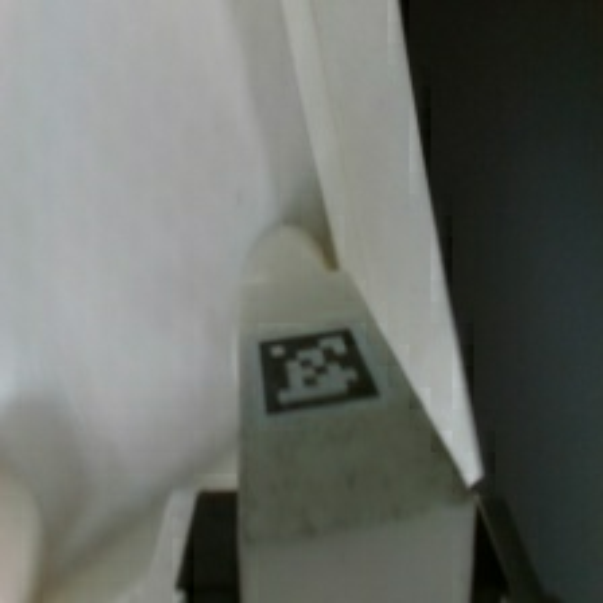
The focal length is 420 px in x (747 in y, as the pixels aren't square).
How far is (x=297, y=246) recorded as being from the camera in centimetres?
13.7

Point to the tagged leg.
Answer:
(329, 405)

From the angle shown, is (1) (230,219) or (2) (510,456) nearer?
(1) (230,219)

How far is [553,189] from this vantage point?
0.148 meters

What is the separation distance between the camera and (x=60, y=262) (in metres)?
0.139

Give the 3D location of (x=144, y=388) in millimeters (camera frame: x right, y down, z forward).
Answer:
(-56, 18, 148)

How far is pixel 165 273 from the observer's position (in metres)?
0.142

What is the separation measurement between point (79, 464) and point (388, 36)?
131 millimetres

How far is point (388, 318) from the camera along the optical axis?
12.3 cm

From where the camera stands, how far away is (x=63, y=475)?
0.497 feet

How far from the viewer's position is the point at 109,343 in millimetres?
145

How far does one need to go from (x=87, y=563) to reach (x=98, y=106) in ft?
0.307

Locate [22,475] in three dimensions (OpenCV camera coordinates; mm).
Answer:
(-100, 35, 150)

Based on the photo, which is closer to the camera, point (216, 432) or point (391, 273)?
point (391, 273)

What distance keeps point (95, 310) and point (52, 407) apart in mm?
26

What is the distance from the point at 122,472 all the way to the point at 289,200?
0.082m

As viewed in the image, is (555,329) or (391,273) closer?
(391,273)

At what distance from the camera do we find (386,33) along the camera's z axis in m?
0.109
